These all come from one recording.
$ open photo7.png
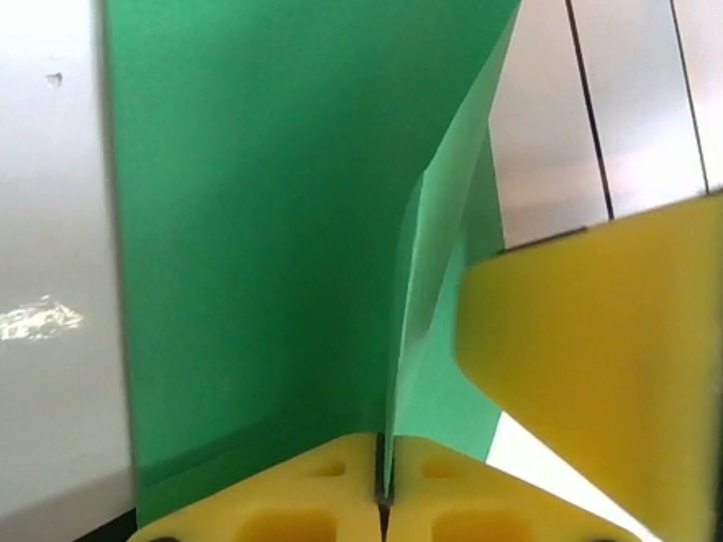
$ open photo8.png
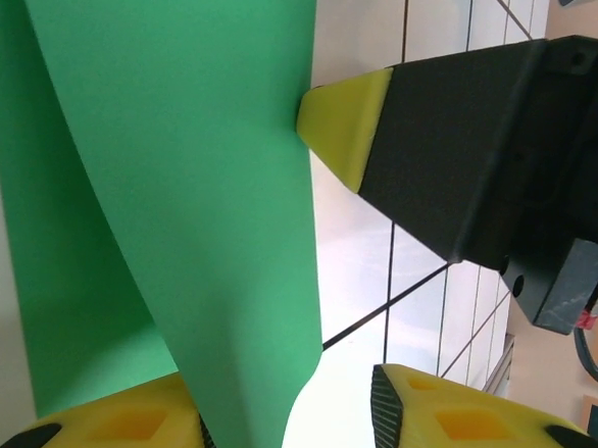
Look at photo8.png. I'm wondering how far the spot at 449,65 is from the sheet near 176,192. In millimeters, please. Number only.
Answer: 77
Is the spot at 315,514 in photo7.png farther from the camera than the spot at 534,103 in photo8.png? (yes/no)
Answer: no
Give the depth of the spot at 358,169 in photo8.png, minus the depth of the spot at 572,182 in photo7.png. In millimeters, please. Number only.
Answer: -63
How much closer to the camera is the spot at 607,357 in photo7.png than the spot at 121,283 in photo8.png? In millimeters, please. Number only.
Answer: 28
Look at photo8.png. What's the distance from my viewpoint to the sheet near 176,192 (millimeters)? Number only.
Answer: 104
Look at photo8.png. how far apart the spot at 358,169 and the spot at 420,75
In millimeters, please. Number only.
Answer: 29
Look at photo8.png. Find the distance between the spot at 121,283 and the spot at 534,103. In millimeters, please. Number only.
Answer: 114
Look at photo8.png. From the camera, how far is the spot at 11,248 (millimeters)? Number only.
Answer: 78
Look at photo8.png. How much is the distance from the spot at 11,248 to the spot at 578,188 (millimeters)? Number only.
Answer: 129
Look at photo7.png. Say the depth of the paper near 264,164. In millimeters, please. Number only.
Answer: 100
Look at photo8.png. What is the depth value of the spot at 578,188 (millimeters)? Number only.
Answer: 101
